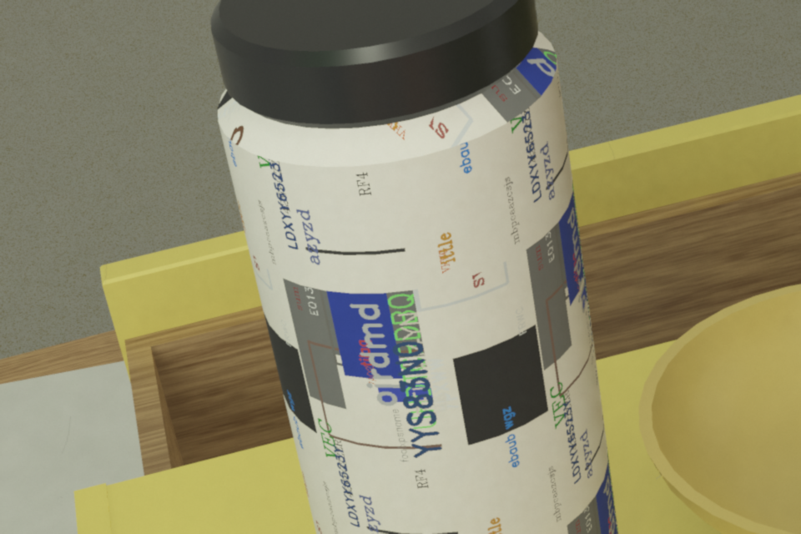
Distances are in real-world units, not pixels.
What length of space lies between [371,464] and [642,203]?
0.919 feet

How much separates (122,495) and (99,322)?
216.1cm

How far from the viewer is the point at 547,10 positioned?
128.45 inches

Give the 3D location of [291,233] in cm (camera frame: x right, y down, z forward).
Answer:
(-2.0, -0.6, 33.6)

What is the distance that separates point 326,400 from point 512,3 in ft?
0.279

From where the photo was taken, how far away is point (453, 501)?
1.179 feet

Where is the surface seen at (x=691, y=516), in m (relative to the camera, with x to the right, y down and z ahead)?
(0.068, 0.058, 0.434)

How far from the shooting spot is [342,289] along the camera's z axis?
337mm

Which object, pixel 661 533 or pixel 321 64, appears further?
pixel 661 533

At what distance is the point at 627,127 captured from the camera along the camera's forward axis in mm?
2848

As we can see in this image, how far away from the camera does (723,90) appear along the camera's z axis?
2899mm

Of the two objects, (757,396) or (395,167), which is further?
(757,396)

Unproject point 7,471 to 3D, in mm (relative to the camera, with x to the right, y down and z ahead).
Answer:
(-205, 106, 970)

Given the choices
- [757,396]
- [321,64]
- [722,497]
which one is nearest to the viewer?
[321,64]

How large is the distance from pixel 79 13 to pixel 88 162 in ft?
2.138

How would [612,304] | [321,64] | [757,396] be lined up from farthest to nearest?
[612,304] > [757,396] > [321,64]

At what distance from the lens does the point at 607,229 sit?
61.4 cm

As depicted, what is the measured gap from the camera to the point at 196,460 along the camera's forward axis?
2.044 ft

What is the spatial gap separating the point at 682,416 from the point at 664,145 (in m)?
0.185

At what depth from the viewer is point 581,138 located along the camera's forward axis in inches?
111.81

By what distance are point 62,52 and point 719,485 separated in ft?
10.277

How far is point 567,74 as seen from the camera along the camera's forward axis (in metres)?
3.035
